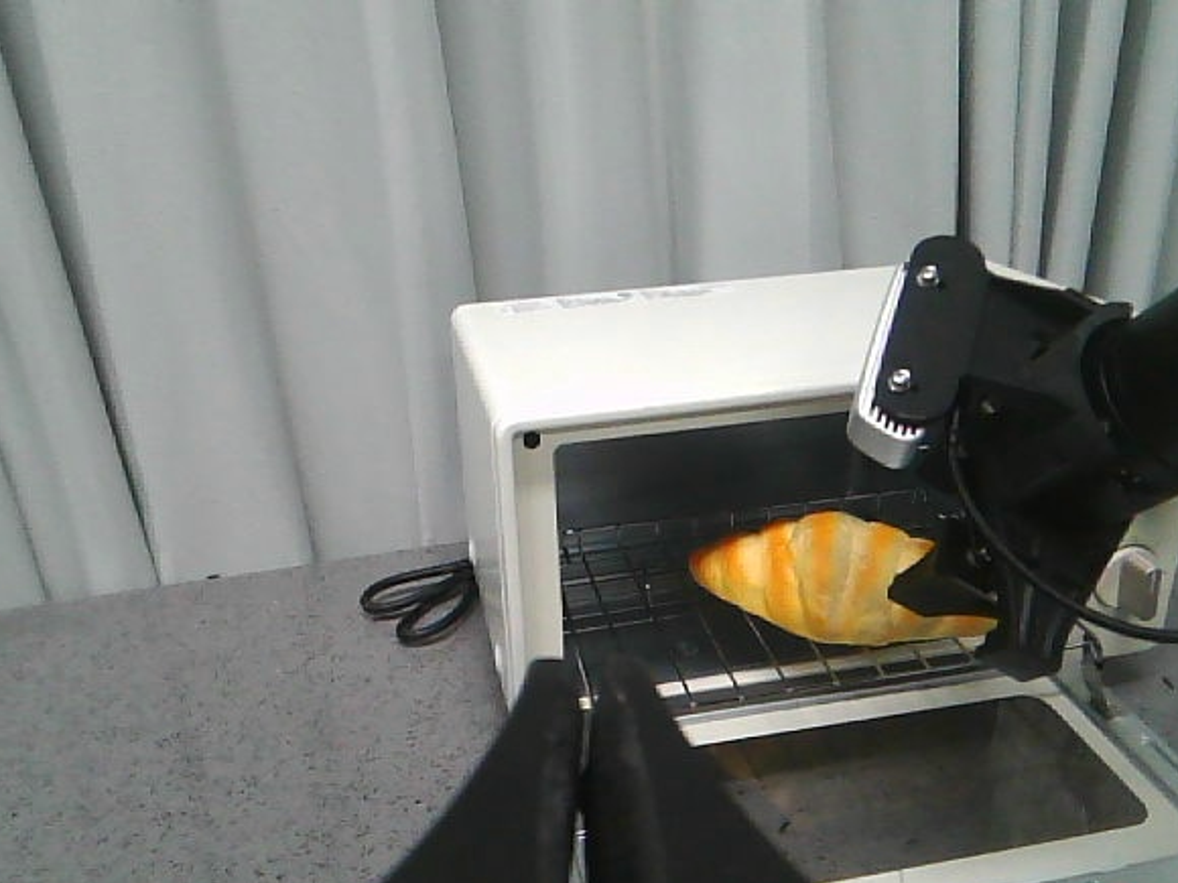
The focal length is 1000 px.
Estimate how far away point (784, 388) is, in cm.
44.2
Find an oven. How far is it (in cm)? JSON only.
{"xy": [975, 810], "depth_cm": 47.7}
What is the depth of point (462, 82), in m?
0.663
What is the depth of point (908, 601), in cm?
41.8
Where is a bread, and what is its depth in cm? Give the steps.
Pixel: (813, 573)
Endpoints: (841, 512), (841, 642)
Apparent size = 642 - 512 = 130 px
True size ≈ 6.2 cm
Distance = focal length × true size / apparent size = 1000 × 6.2 / 130 = 47.7 cm
